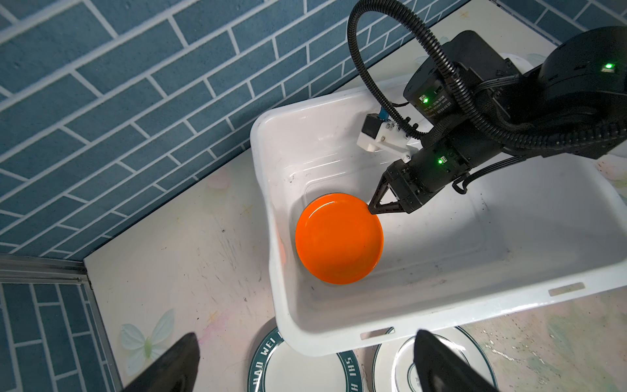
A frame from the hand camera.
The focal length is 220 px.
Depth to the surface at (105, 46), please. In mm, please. 248
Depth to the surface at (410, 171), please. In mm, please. 287
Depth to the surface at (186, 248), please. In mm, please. 441
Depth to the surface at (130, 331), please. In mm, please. 406
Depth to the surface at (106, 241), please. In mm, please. 475
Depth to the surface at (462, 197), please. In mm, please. 418
